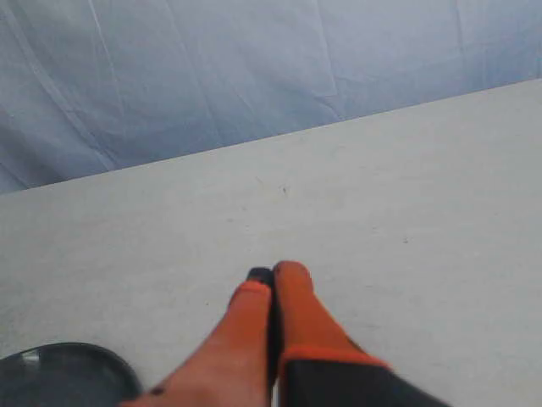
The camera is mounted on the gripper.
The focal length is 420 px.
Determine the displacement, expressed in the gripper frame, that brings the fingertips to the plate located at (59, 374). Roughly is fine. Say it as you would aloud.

left: one hundred eighty-one millimetres / down: two hundred eleven millimetres / forward: one hundred eighty-eight millimetres

